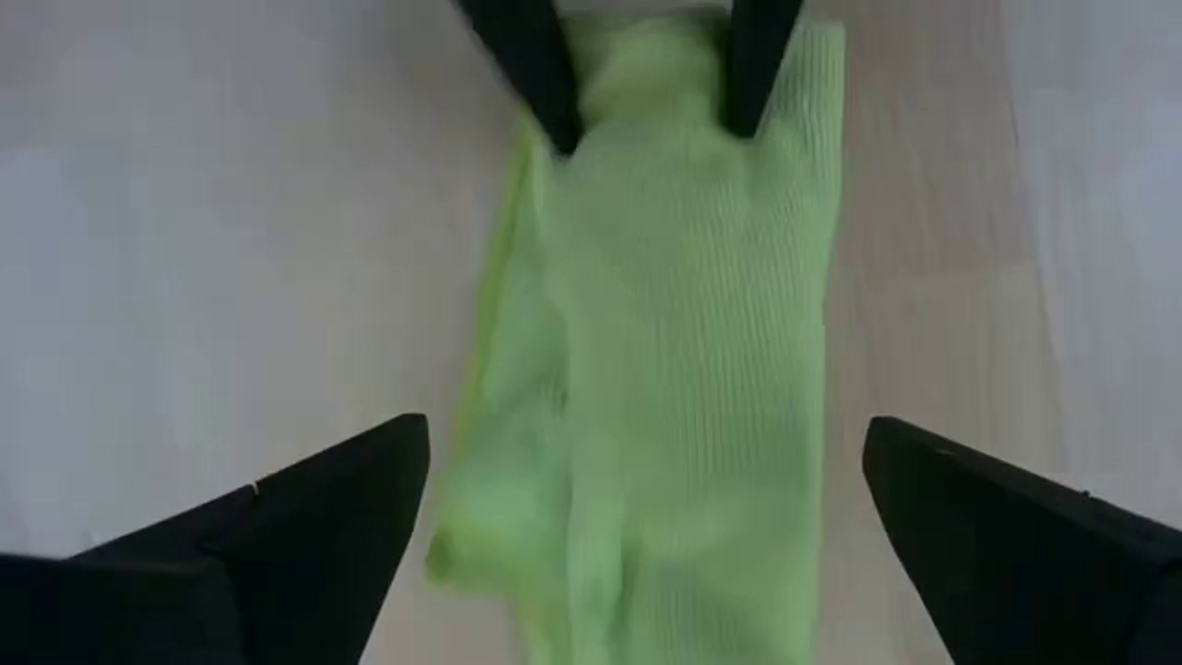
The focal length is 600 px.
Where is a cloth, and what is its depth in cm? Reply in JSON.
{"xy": [630, 499], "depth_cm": 13.5}
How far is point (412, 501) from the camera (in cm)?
9.9
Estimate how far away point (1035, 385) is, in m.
0.15
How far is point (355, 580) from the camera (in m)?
0.08
